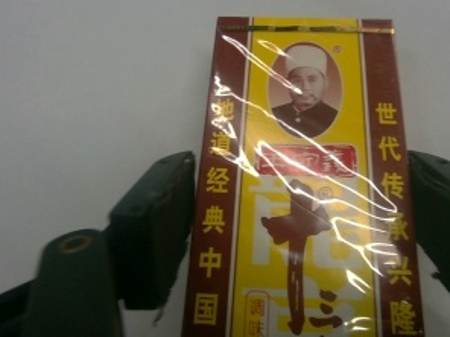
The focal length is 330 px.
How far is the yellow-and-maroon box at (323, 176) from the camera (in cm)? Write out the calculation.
Physical size ≈ 5.1 cm
Opposite edges: (199, 176), (408, 176)
Apparent size = 408 - 199 = 209 px
Depth = focal length · physical size / apparent size = 330 · 5.1 / 209 = 8.1 cm
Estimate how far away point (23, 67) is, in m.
0.135
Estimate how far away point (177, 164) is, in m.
0.085
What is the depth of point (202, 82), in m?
0.132
